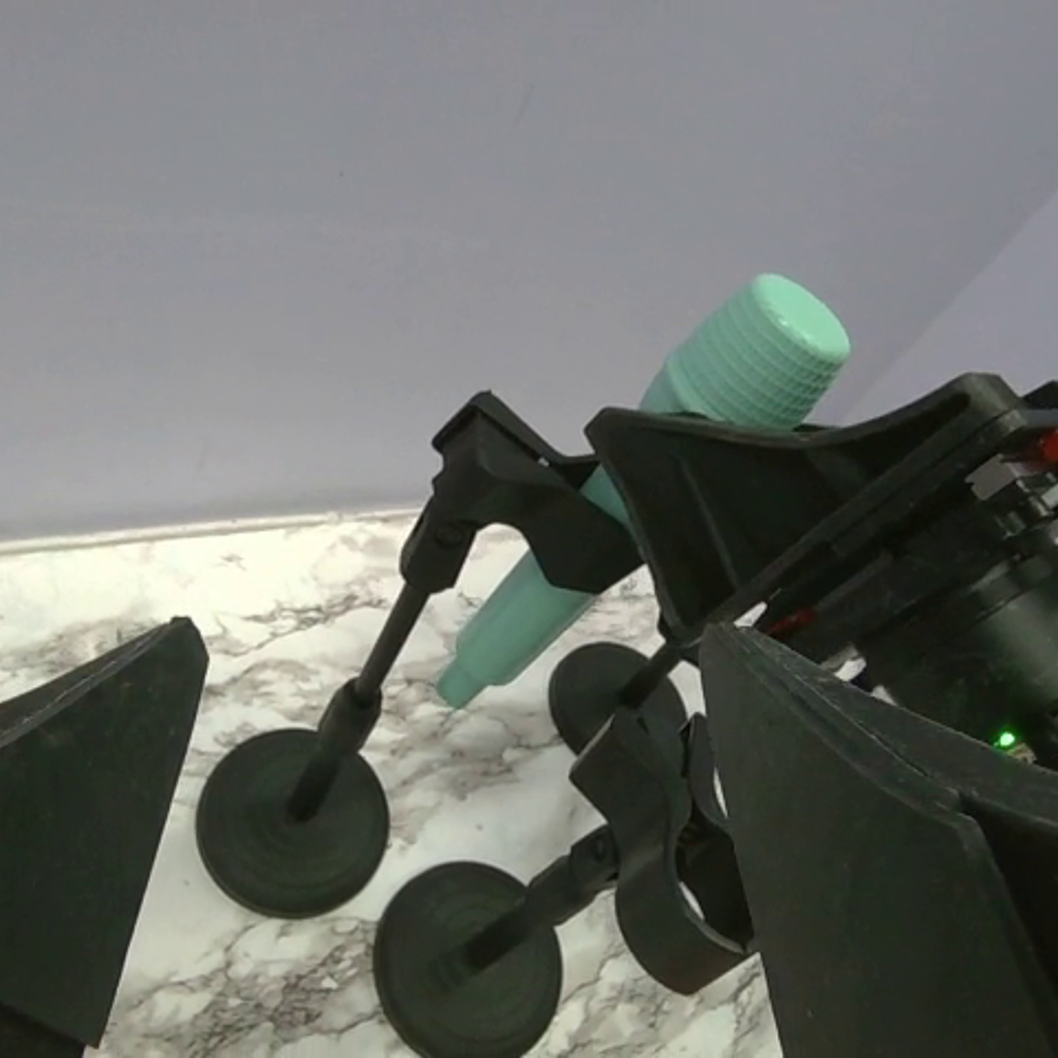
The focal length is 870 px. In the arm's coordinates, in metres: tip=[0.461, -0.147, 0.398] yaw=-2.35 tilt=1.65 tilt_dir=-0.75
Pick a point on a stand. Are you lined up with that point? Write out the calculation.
Stand: at (358, 702)
Spot straight below the gripper: below the image
Offset right in the image ≈ 0.029 m
Offset up in the image ≈ 0.136 m
Image right, in the arm's axes = (cos(yaw), sin(yaw)) = (cos(-2.35), sin(-2.35)) = (-0.703, -0.711)
Image up, in the arm's axes = (-sin(yaw), cos(yaw)) = (0.711, -0.703)
Move = offset right · image right + offset up · image up = 0.029 · (-0.703, -0.711) + 0.136 · (0.711, -0.703) = (0.076, -0.116) m
Target = tip + move = (0.461, -0.147) + (0.076, -0.116) = (0.537, -0.263) m
Length of the move = √(0.076² + (-0.116)²) = 0.139 m
Lined up (within 0.02 m)? 0.139 ≥ 0.02, so no
